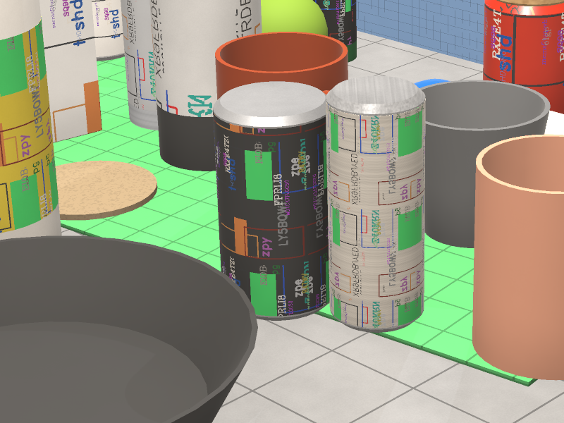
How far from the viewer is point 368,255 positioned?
85.2 cm

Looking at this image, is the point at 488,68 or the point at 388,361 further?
the point at 488,68

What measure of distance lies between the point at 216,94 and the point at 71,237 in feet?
0.693

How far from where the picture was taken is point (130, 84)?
117.6 centimetres

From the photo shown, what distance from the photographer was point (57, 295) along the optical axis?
898 mm

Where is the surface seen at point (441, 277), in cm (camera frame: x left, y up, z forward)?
(-9.4, -3.9, 93.6)

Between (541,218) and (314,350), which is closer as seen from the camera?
(541,218)

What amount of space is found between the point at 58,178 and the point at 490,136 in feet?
1.039

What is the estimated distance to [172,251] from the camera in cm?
88.1

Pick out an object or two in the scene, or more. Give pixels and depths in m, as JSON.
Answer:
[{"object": "coaster", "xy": [102, 189], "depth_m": 1.064}]

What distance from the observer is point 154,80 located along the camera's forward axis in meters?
1.158

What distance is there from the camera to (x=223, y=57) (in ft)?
3.316

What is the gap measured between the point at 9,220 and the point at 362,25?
798 mm

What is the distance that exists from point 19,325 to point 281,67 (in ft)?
0.863

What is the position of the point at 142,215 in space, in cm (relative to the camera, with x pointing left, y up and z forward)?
(9.1, -0.3, 103.2)

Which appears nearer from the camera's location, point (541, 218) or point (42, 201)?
point (541, 218)

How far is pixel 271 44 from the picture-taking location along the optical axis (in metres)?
1.035

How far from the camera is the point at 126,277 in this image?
35.04 inches
